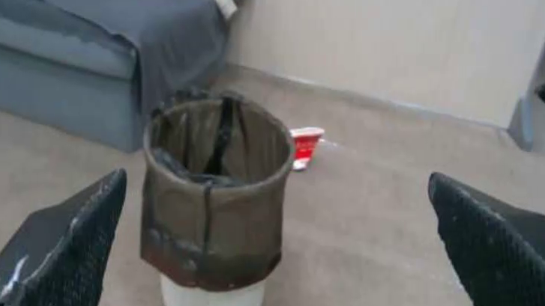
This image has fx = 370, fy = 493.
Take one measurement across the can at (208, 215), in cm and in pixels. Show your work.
Physical size ≈ 21.1 cm
Edges: (142, 214), (282, 218)
Size in the image = √((282 − 142)² + (218 − 214)²) = 140 px
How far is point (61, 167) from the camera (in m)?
0.949
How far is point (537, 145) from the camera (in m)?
1.366
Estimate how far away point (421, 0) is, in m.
1.356
